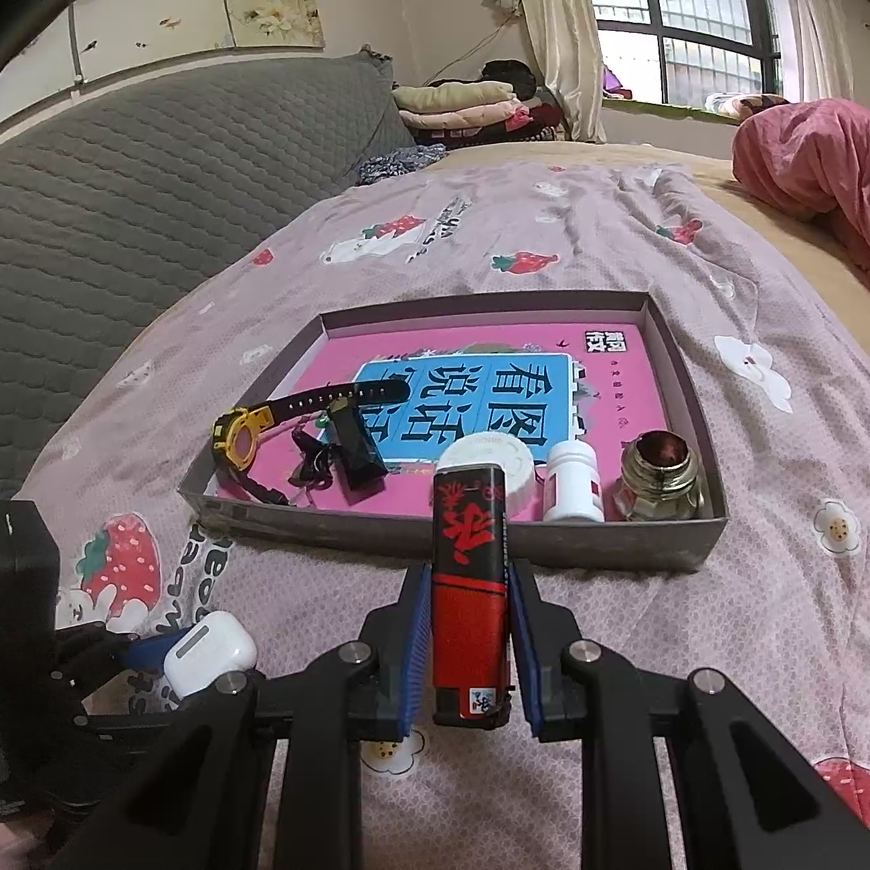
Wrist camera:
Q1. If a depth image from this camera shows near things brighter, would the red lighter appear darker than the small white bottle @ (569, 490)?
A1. No

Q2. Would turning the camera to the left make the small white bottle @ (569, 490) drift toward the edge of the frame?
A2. Yes

